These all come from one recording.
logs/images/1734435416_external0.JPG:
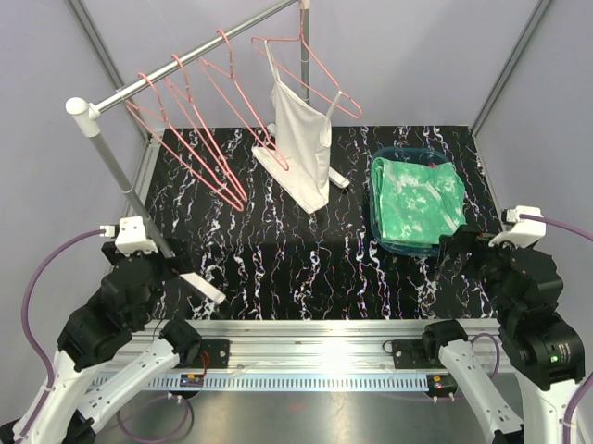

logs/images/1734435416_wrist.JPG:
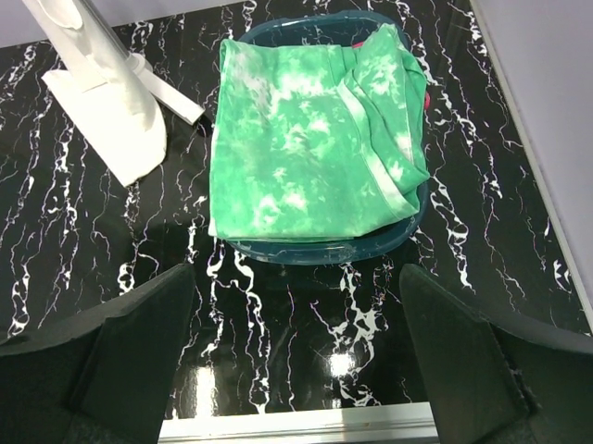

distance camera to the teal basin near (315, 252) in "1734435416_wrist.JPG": 39 centimeters
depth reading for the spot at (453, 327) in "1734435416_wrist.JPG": 10 centimeters
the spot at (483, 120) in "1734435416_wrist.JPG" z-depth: 51 centimeters
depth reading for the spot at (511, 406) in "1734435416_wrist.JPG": 7 centimeters
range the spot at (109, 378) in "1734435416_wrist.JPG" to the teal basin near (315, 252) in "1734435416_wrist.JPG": 32 centimeters
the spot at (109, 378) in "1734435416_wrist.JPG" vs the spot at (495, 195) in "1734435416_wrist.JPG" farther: the spot at (495, 195) in "1734435416_wrist.JPG"
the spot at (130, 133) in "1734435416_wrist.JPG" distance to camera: 59 centimeters
